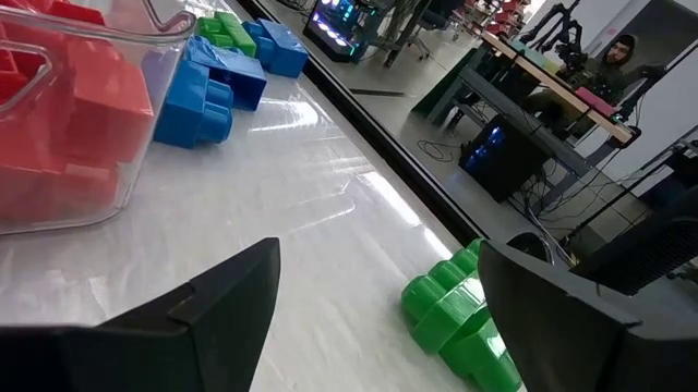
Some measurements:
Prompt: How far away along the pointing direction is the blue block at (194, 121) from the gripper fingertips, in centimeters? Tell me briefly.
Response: 13.8 centimeters more.

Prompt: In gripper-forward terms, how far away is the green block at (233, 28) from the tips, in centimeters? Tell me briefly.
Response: Roughly 28.3 centimeters ahead of the tips.

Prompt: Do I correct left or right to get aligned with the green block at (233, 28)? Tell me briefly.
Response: Left.

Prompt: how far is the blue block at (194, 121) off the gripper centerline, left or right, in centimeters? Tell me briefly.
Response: 11.3 centimeters left, approximately.

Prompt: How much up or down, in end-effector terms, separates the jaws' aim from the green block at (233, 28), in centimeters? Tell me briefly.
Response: Approximately 8.7 centimeters up.

